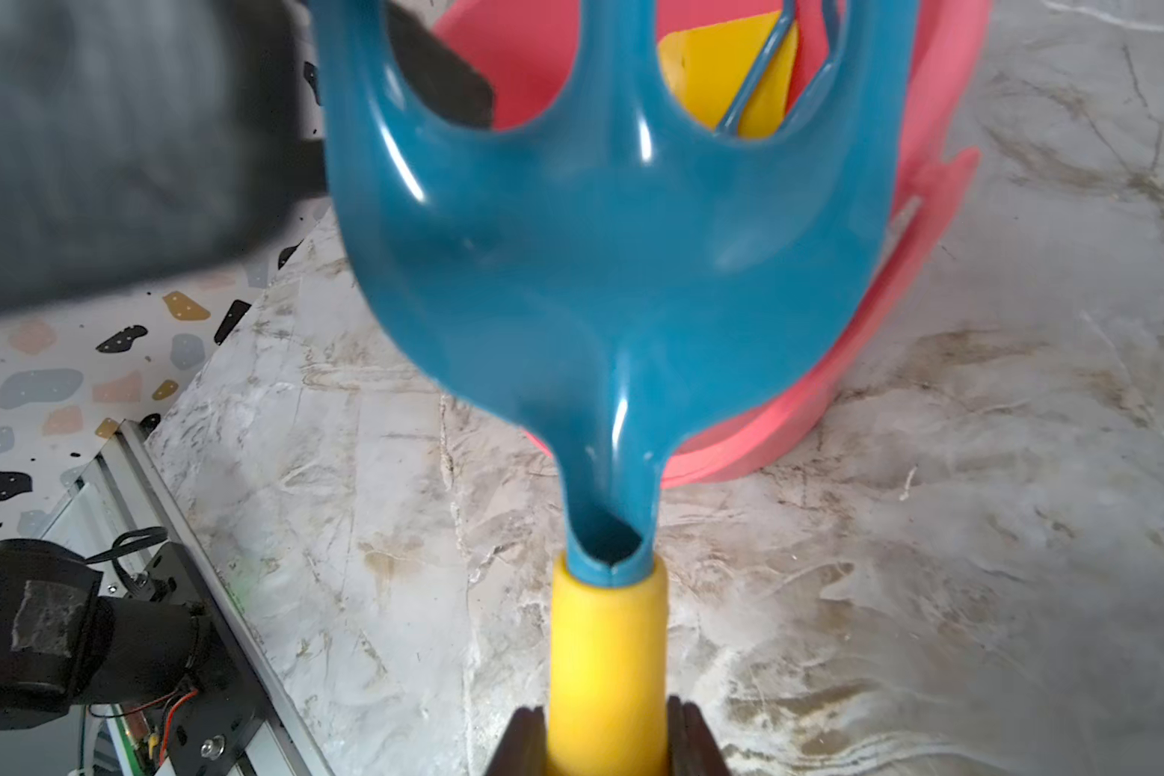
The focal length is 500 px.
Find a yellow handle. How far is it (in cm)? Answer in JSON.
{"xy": [605, 774], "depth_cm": 7.1}
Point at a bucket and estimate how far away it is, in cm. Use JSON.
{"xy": [491, 32], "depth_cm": 22.0}
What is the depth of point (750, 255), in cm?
6.5
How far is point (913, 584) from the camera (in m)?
0.233
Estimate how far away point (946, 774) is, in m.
0.205
